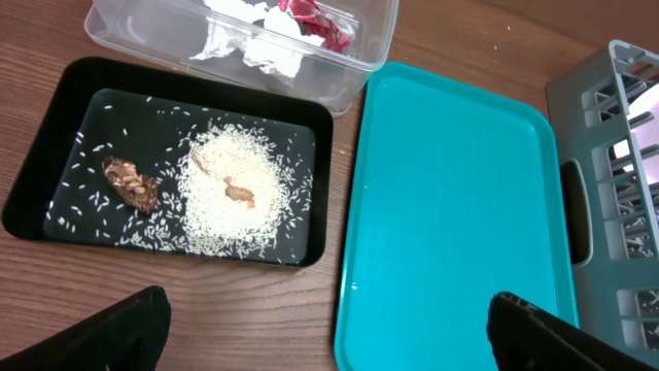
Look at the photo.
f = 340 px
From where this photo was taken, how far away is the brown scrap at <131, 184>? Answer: 30.9 cm.
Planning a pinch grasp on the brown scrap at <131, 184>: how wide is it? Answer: 2.6 cm.
